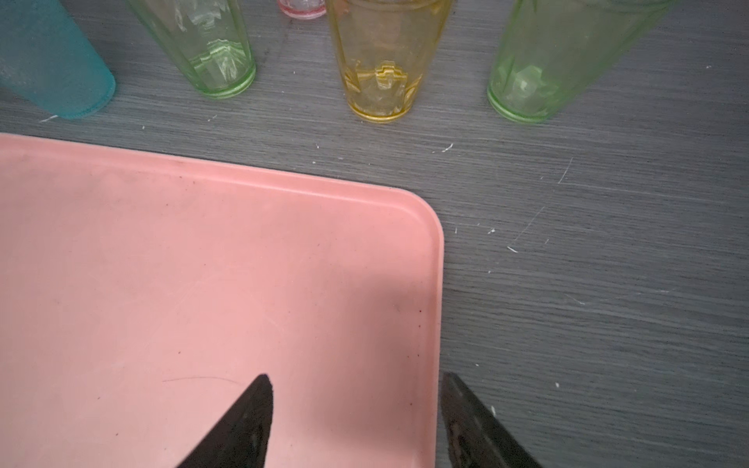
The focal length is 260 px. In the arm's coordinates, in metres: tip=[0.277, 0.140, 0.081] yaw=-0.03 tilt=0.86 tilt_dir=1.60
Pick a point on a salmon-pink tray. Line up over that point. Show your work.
Salmon-pink tray: pixel (188, 275)
Going straight down, the gripper lands at: (364, 370)
Gap right in the image ≈ -0.119 m
Gap up in the image ≈ 0.054 m
Image right, in the arm's axes = (cos(yaw), sin(yaw)) = (cos(-0.03), sin(-0.03)) = (1.000, -0.030)
Image up, in the arm's axes = (-sin(yaw), cos(yaw)) = (0.030, 1.000)
Move = gap right · image right + gap up · image up = -0.119 · (1.000, -0.030) + 0.054 · (0.030, 1.000) = (-0.117, 0.058) m
Goal = tip + move = (0.277, 0.140) + (-0.117, 0.058) = (0.160, 0.198) m
Length of the move = √((-0.117)² + 0.058²) = 0.131 m
Lined up already (within 0.02 m)? 0.131 ≥ 0.02, so no
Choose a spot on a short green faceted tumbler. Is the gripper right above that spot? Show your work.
Short green faceted tumbler: pixel (565, 39)
Going straight down, the gripper lands at: (364, 370)
Gap right in the image ≈ 0.124 m
Gap up in the image ≈ 0.169 m
Image right, in the arm's axes = (cos(yaw), sin(yaw)) = (cos(-0.03), sin(-0.03)) = (1.000, -0.030)
Image up, in the arm's axes = (-sin(yaw), cos(yaw)) = (0.030, 1.000)
Move = gap right · image right + gap up · image up = 0.124 · (1.000, -0.030) + 0.169 · (0.030, 1.000) = (0.129, 0.165) m
Goal = tip + move = (0.277, 0.140) + (0.129, 0.165) = (0.406, 0.305) m
Length of the move = √(0.129² + 0.165²) = 0.209 m
Lined up (within 0.02 m)? 0.209 ≥ 0.02, so no
